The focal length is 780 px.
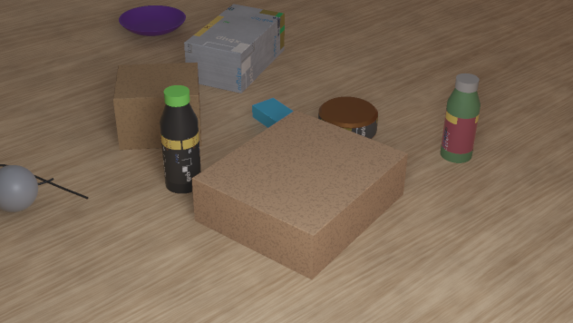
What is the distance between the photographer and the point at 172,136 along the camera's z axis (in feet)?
3.113

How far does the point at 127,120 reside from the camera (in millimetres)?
1053

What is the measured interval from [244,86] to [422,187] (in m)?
0.351

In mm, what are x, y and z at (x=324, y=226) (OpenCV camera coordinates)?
(40, 70, 841)

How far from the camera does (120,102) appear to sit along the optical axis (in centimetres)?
103.7

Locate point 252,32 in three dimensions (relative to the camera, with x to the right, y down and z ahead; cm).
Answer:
(-5.4, -20.4, 124.2)

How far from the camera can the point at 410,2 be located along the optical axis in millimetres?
1534

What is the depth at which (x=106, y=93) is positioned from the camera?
120.9 cm

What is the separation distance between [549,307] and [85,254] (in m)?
0.516

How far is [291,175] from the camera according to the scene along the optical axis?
0.919 m

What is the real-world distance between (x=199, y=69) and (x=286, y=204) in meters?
0.421

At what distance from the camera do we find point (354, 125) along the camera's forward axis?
107.5 centimetres

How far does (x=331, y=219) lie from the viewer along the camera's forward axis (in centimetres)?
85.1

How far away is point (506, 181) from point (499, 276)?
19.1 centimetres

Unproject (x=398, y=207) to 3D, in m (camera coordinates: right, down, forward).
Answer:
(0.140, 0.057, 0.976)

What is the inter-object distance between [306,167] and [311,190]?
1.82 inches

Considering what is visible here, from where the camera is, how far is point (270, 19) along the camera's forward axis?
4.213 feet
